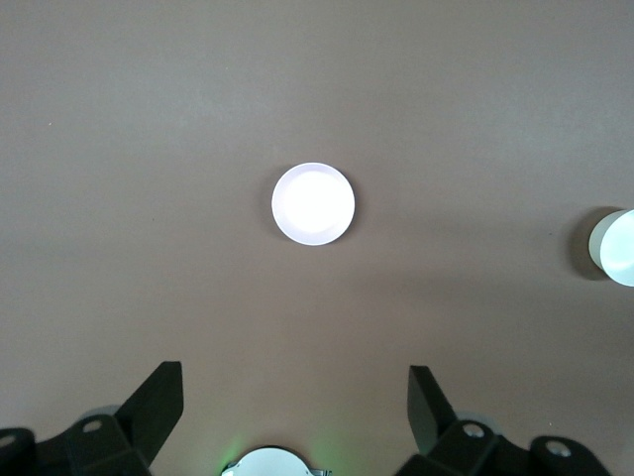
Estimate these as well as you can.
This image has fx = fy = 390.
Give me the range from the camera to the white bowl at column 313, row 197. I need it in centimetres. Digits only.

58.8

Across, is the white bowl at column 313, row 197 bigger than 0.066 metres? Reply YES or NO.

YES

